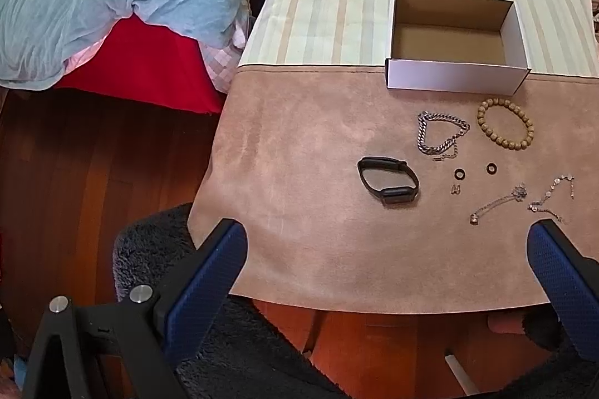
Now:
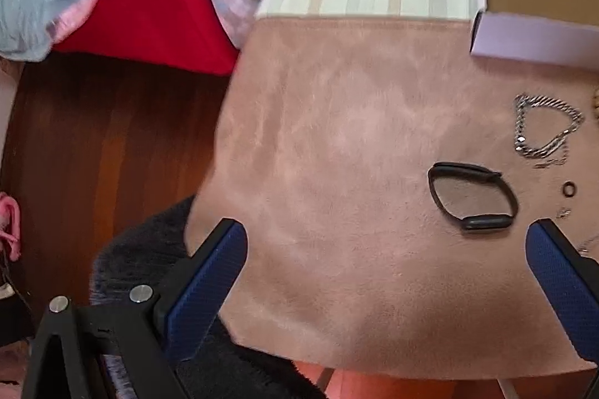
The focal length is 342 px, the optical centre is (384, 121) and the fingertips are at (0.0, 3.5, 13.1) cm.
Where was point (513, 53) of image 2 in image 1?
[415, 85]
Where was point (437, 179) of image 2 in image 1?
[365, 169]
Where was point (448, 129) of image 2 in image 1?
[372, 138]
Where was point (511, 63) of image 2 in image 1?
[416, 92]
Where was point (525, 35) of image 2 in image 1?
[421, 72]
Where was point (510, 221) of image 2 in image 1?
[413, 193]
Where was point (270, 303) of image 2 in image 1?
[252, 262]
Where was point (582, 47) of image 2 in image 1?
[464, 77]
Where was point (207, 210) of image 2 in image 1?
[205, 199]
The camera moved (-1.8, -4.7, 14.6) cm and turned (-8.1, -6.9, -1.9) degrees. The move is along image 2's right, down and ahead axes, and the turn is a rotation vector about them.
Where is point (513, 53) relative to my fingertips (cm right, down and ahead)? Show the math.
In image 1: (415, 85)
Lens distortion: too large to triangulate
Depth by eye ≈ 28.8 cm
Right of the camera ≈ 11.6 cm
Down from the camera ≈ -6.2 cm
From the fingertips = (right, down, depth) − fingertips = (11.6, -6.2, 28.8) − (0.0, 3.5, 13.1) = (11.6, -9.7, 15.7) cm
Between the fingers? no
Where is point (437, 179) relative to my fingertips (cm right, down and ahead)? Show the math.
In image 1: (365, 169)
Lens distortion: small
Without the rotation = (365, 169) rotated by (8.1, 6.9, 1.9) degrees = (406, 120)
Disparity in y = 120 − 179 = -59 px
Pixels from centre = 120 − 121 = -1 px
Depth = (focal length × move down − pixels from centre × move ahead) ÷ disparity = (342 × (-4.7) − (-1) × 14.6) ÷ (-59) = (-1607.4 − (-14.6)) ÷ (-59) = -1592.8 ÷ (-59) = 27.0 cm
Right of the camera = (x − centre x) × depth ÷ focal length = (437 − 384) × 27.0 ÷ 342 = 4.2 cm
Down from the camera = (y − centre y) × depth ÷ focal length = (179 − 121) × 27.0 ÷ 342 = 4.6 cm
From the fingertips = (right, down, depth) − fingertips = (4.2, 4.6, 27.0) − (0.0, 3.5, 13.1) = (4.2, 1.1, 13.9) cm
Between the fingers? no
